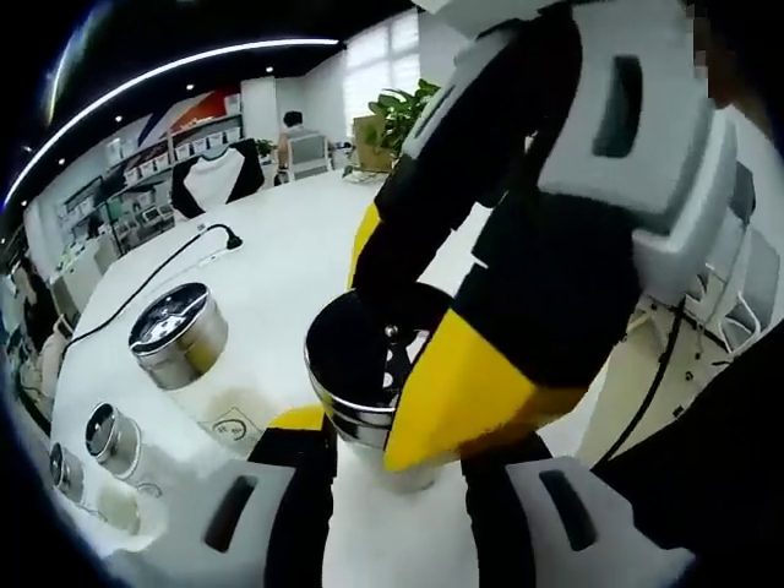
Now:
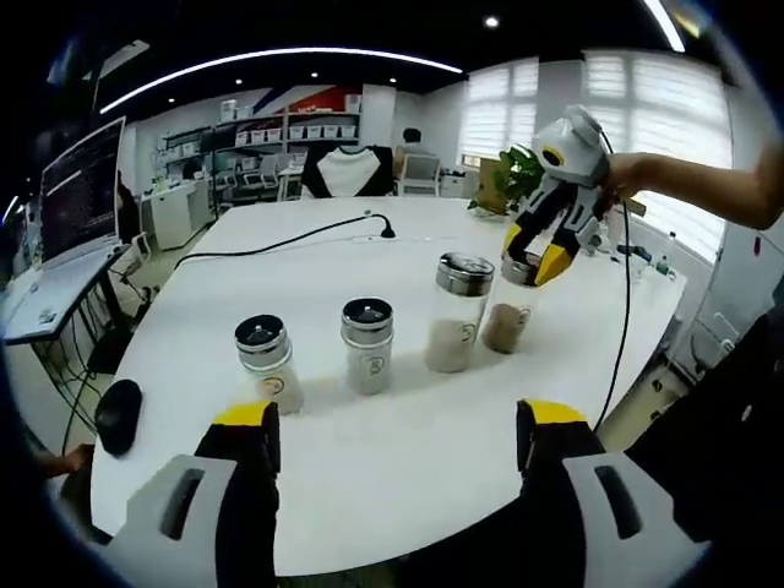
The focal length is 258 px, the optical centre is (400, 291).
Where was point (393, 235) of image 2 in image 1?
[240, 243]
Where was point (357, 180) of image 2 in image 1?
[225, 186]
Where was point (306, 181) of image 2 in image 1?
[177, 204]
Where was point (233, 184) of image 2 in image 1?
[135, 226]
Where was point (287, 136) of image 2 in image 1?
[174, 159]
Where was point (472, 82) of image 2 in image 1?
[350, 50]
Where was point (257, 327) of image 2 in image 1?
moved
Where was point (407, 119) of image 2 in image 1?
[291, 104]
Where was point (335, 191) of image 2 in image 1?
[206, 205]
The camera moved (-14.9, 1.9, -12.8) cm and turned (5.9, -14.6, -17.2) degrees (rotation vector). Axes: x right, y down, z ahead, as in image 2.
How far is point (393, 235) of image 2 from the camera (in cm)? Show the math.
Match in image 1: (240, 243)
Lens distortion: too large to triangulate
Depth: about 64.6 cm
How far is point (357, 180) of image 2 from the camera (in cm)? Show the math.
Match in image 1: (225, 186)
Lens distortion: too large to triangulate
Depth: about 117.8 cm
